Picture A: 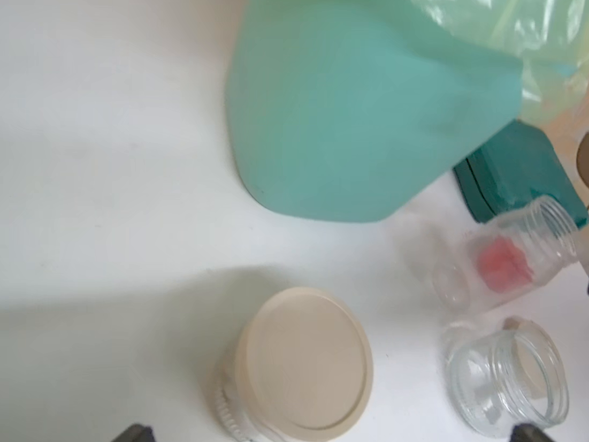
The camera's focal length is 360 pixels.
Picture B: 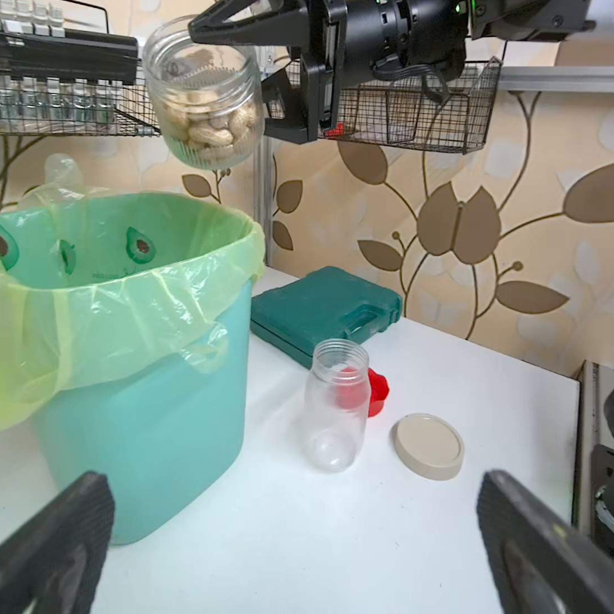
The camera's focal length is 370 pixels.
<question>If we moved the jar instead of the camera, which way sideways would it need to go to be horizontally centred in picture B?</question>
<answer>right</answer>
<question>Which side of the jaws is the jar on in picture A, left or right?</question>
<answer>right</answer>
